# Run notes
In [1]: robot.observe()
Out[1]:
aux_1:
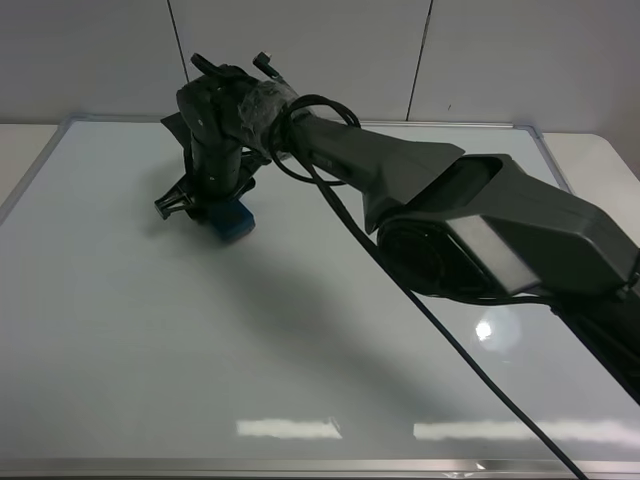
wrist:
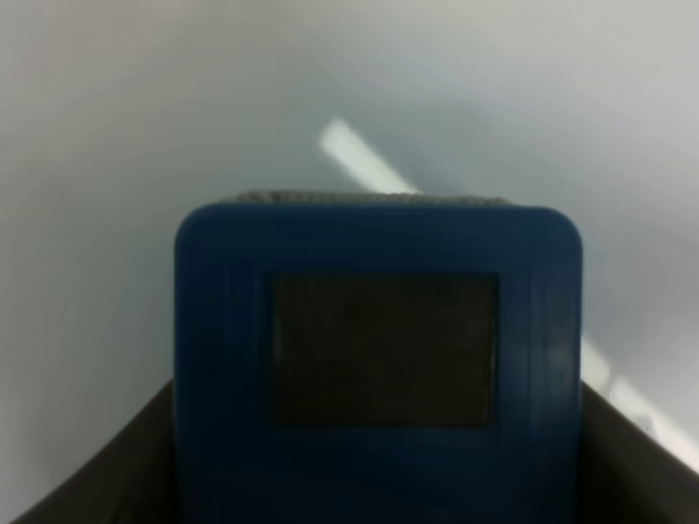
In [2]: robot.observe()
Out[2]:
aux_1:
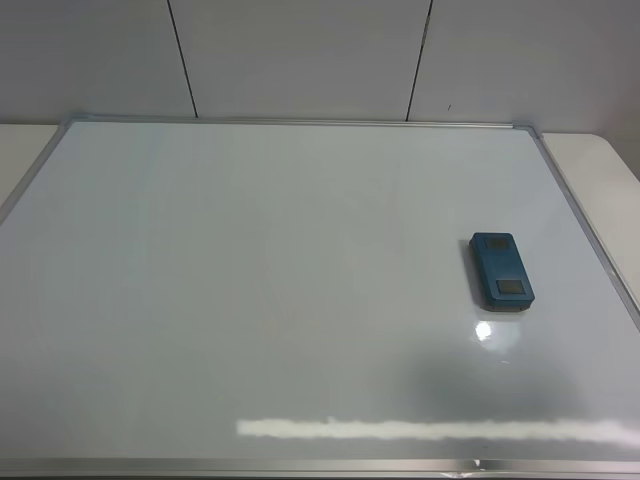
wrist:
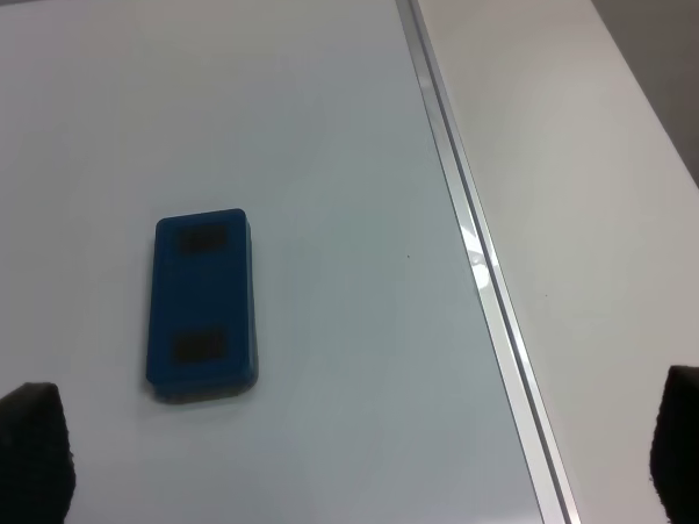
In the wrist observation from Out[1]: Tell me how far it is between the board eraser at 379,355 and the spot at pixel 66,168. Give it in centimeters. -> 10.2 centimetres.
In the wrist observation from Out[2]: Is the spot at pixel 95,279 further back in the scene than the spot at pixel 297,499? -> Yes.
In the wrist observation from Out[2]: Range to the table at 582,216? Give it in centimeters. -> 45.0 centimetres.
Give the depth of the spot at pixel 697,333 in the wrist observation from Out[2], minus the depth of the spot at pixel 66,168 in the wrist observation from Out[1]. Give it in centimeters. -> 23.3 centimetres.
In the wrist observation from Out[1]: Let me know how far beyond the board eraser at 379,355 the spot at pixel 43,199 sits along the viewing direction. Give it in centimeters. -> 6.9 centimetres.
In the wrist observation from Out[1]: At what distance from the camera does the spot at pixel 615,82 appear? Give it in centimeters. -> 16.3 centimetres.
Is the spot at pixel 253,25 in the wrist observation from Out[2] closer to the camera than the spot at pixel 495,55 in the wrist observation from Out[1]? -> No.
